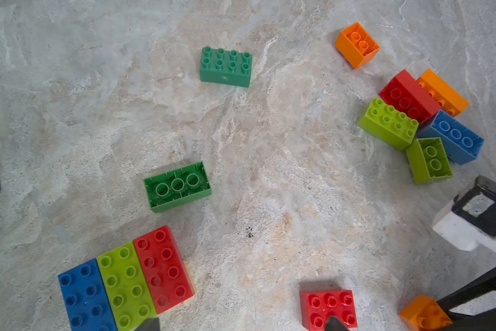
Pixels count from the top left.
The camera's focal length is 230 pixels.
Query: What's the along-axis gap between the gripper tips and the red lego brick @ column 168, row 280? Give it in centimeters. Just the number.
Result: 7.9
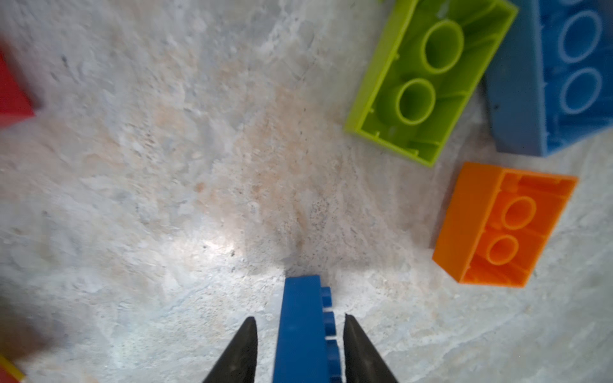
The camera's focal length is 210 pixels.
Query: What's the along-axis gap between the gripper tips and the orange block @ column 507, row 205? Give it in centimeters. Just the number.
Result: 1.5
